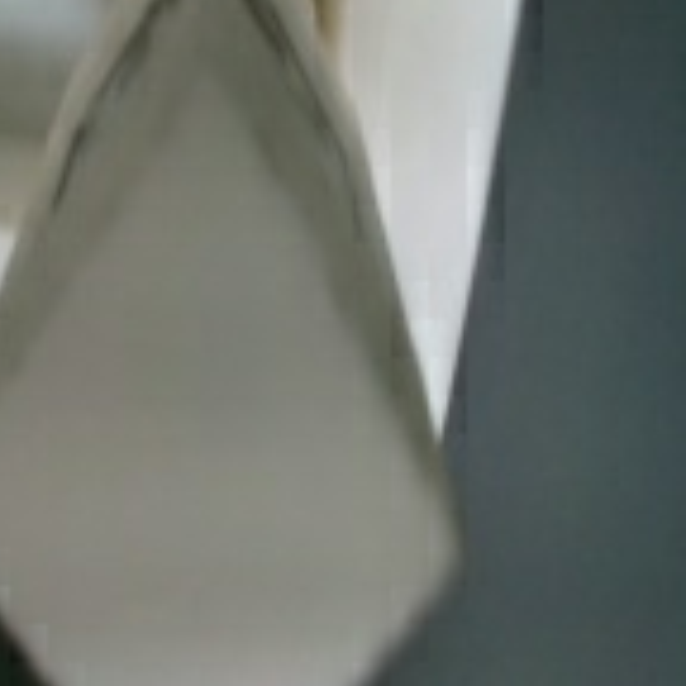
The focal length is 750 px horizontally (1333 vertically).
How far away from the viewer does the white leg located at x=197, y=435 sit? Round it.
=> 2 inches
How far away from the viewer does the point at x=640, y=578 sit? Round it.
=> 7 inches
Depth reading at the point at x=645, y=516? Round it.
=> 7 inches
I'd like the distance from the camera to the point at x=83, y=607. Round it.
=> 2 inches
I need the actual distance from the point at x=83, y=607 to the point at x=640, y=578, not the on-screen one. Round it.
=> 6 inches
The point at x=669, y=402 is how far from the camera? Round it.
=> 7 inches
What's the distance between the white leg located at x=197, y=435 and the point at x=645, y=516? Round it.
=> 6 inches
